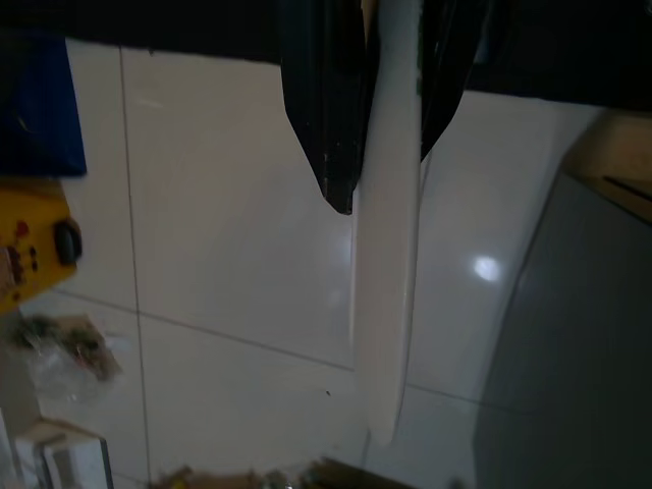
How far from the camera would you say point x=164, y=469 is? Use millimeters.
854mm, roughly.
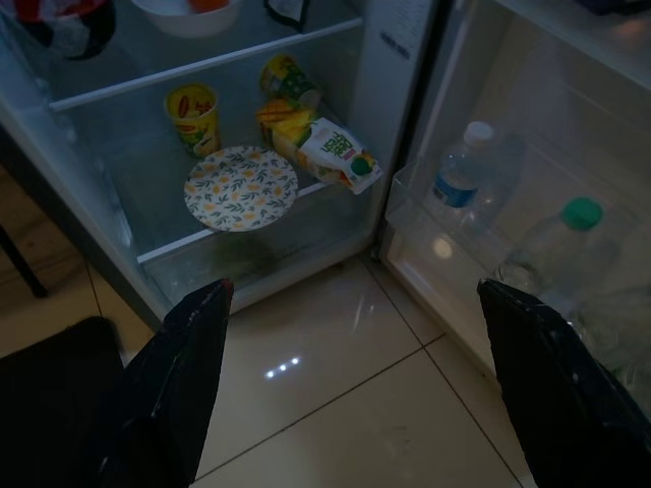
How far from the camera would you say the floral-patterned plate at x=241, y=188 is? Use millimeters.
544mm, roughly.
